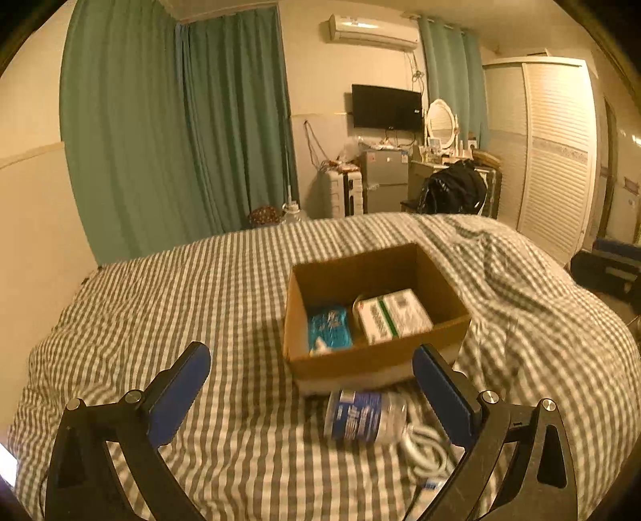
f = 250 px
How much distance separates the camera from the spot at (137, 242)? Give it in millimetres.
1009 millimetres
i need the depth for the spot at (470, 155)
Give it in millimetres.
2015 millimetres
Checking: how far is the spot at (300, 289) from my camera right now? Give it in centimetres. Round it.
41 centimetres
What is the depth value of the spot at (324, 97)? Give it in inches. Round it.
71 inches
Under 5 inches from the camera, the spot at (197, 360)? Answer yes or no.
Yes
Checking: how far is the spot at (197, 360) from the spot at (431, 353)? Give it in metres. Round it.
0.10 metres
